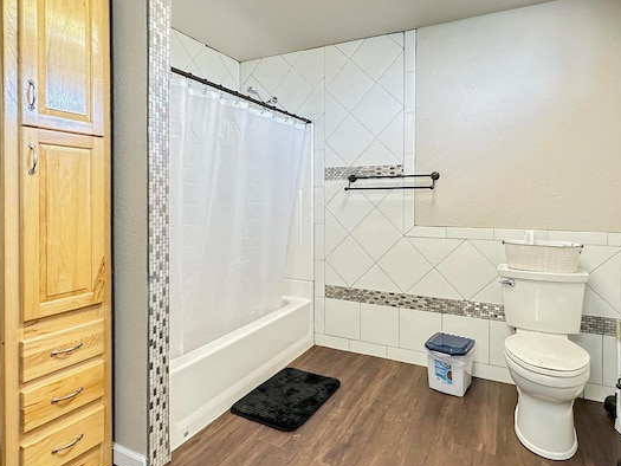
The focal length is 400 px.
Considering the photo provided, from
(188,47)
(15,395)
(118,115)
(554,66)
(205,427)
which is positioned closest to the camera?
(15,395)

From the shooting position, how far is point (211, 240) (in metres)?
2.26

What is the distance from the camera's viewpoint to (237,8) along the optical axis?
253 centimetres

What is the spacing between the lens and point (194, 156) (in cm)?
210

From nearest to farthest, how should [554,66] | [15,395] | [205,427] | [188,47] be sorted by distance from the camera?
[15,395] → [205,427] → [554,66] → [188,47]

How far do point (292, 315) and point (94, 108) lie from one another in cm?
189

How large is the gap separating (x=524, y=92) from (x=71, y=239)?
2571 millimetres

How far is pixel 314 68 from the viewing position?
3.18 meters

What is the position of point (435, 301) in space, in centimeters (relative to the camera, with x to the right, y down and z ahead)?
(87, 47, 280)

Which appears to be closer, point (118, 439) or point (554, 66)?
point (118, 439)

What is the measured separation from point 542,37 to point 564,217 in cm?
108

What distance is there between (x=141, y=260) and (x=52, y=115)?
2.00ft

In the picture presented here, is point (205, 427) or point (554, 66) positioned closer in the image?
point (205, 427)

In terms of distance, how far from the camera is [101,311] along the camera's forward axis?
1646mm

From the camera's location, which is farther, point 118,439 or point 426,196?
point 426,196

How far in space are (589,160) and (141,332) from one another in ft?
8.38

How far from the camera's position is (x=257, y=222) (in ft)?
8.60

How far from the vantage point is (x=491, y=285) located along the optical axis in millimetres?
2622

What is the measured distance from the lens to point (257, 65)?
3.41 meters

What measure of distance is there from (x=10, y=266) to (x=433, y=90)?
8.42ft

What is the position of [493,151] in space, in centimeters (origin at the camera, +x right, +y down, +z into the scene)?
(117, -51, 260)

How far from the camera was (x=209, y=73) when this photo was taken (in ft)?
10.4

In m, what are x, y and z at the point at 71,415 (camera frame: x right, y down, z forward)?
(-0.93, 0.71, 1.54)
